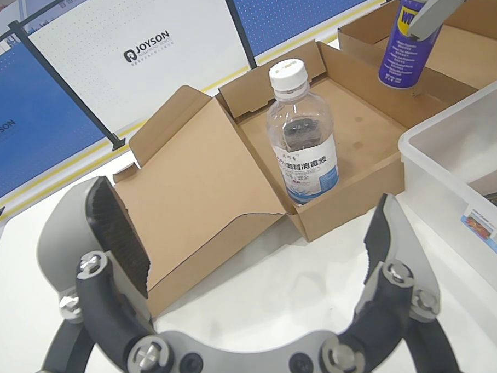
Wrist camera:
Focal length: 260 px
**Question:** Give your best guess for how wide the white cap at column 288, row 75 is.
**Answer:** Maybe 3.0 centimetres.

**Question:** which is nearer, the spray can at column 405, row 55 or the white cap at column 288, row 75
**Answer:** Going with the white cap.

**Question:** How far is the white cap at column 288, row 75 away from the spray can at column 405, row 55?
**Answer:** The distance is about 14.3 centimetres.

